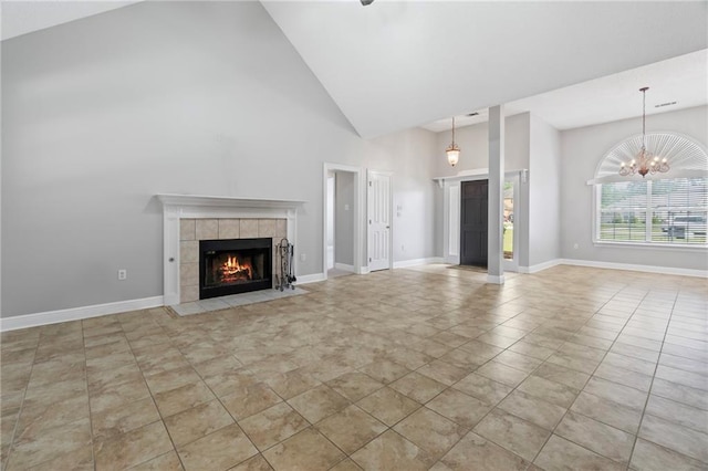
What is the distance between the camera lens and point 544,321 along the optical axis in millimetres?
3523

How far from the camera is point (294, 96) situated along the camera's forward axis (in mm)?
5262

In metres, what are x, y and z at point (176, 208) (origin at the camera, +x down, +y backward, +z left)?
(-0.35, -4.11, 2.30)

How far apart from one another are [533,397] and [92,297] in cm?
445

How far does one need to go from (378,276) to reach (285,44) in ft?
14.2

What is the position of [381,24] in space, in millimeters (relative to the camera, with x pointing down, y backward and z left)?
(-2737, -4129, -352)

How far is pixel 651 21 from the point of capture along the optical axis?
285cm

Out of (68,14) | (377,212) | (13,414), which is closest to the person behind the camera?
(13,414)

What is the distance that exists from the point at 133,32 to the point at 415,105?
3.77m

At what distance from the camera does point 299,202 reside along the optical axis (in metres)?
5.18

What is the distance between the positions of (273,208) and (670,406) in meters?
4.68

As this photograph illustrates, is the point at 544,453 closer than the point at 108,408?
Yes

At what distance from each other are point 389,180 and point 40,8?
5612 millimetres

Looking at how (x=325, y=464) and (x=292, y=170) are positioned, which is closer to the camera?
(x=325, y=464)

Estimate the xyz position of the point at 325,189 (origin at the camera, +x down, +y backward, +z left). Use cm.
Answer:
(-82, -569, 50)

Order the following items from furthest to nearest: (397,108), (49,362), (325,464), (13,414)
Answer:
1. (397,108)
2. (49,362)
3. (13,414)
4. (325,464)

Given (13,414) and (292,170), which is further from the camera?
(292,170)

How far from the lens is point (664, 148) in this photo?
6656 mm

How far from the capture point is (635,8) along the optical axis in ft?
9.25

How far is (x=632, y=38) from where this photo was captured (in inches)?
119

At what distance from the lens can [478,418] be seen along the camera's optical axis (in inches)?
70.1

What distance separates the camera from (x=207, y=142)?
14.4ft

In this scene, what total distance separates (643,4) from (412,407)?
12.6 feet
